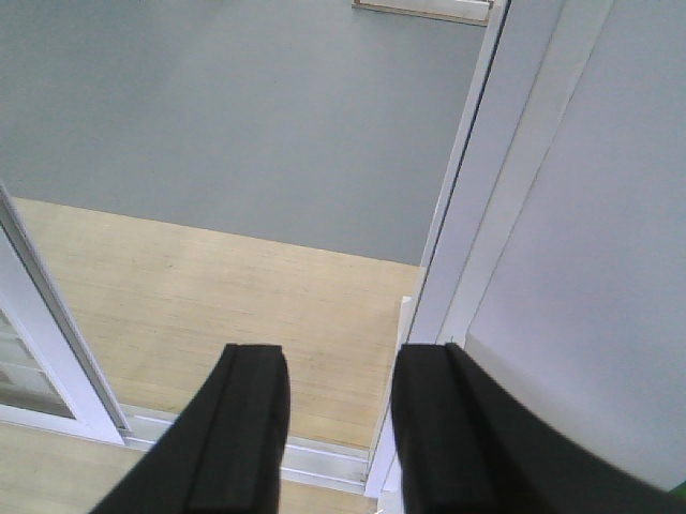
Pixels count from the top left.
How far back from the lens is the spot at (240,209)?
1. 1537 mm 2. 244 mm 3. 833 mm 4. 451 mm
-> 1.
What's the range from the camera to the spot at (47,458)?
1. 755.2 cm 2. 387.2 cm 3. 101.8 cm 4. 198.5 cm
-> 3.
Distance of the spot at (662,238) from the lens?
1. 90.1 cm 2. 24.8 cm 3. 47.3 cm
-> 3.
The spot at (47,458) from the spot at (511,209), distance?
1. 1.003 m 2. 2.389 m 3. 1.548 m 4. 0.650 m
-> 1.
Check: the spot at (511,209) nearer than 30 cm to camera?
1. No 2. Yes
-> 1.
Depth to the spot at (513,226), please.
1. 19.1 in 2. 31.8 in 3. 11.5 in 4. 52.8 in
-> 1.
